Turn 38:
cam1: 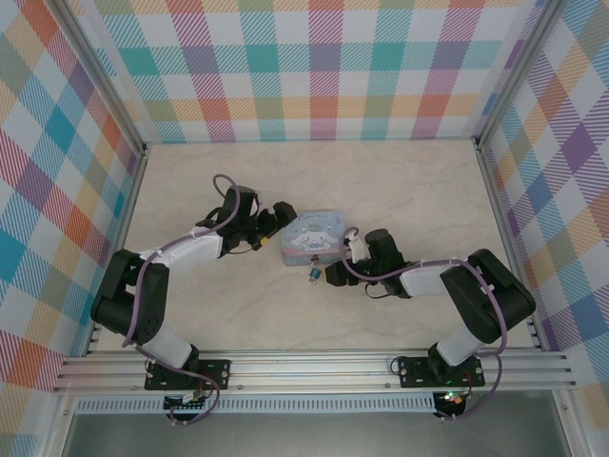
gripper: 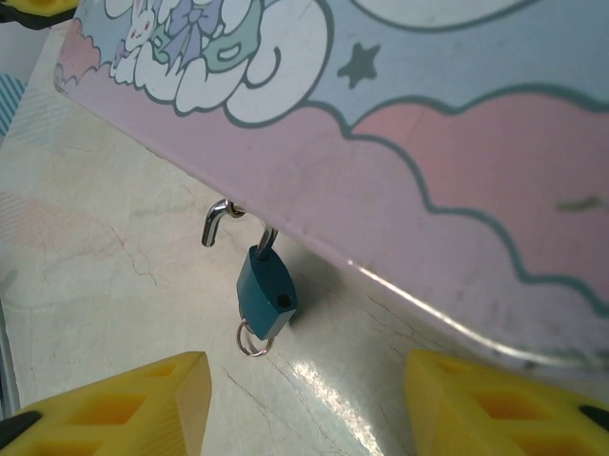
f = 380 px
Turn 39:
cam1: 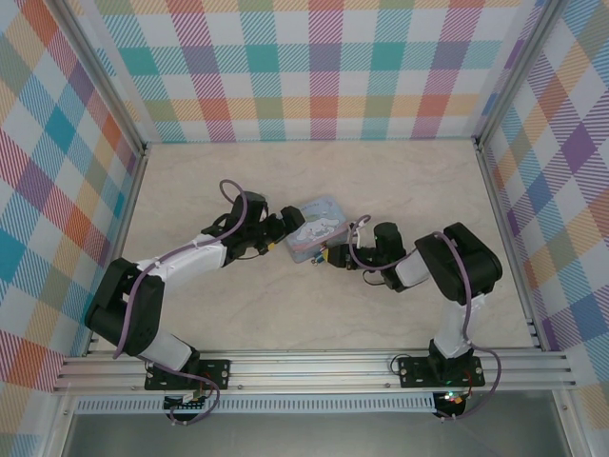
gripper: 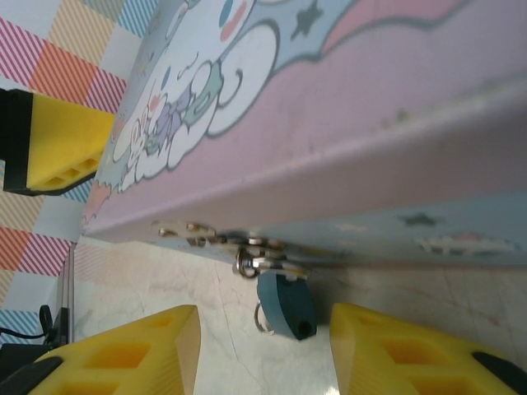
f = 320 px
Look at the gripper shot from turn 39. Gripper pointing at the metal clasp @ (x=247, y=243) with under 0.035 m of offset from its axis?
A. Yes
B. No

A.

